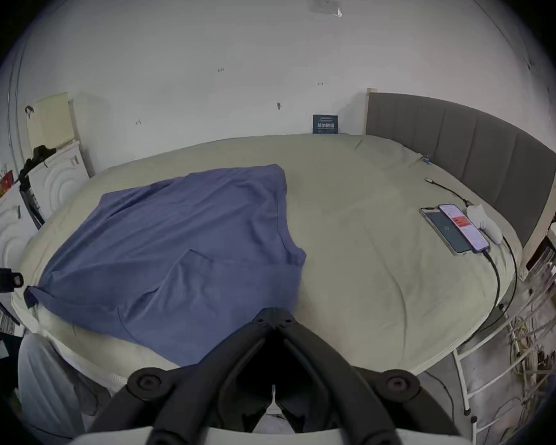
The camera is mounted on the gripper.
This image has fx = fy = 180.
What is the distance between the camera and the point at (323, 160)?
It's roughly 0.555 meters from the lens.
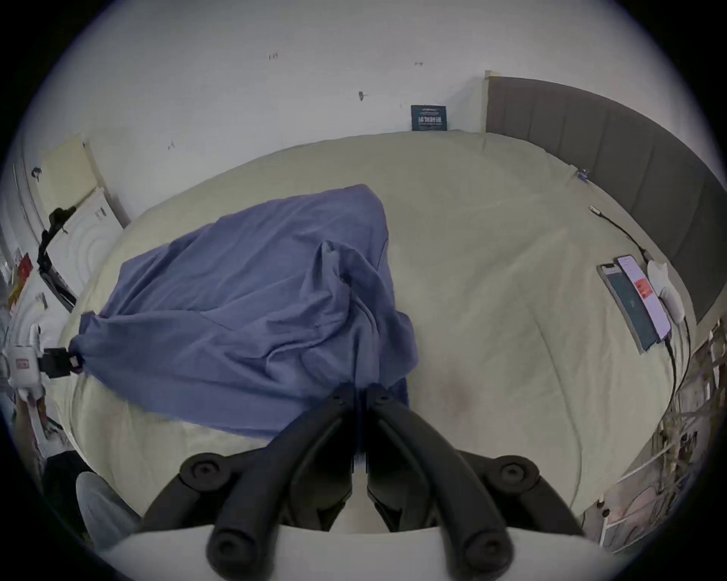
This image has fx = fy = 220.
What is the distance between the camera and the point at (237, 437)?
It's roughly 0.127 meters from the lens.
